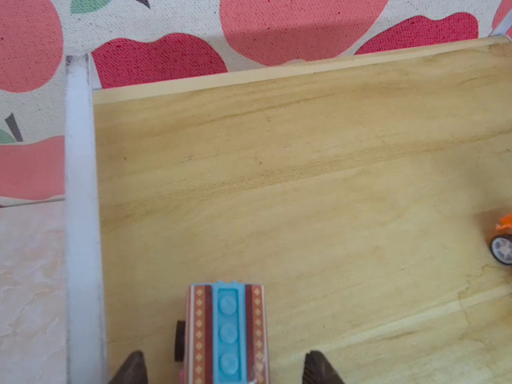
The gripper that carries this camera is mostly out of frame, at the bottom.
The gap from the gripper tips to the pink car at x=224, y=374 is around 2 mm.
